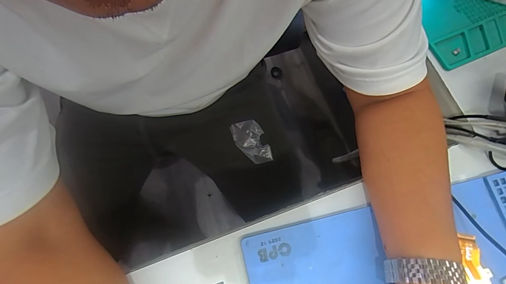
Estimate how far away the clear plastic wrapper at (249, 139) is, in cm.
52.3
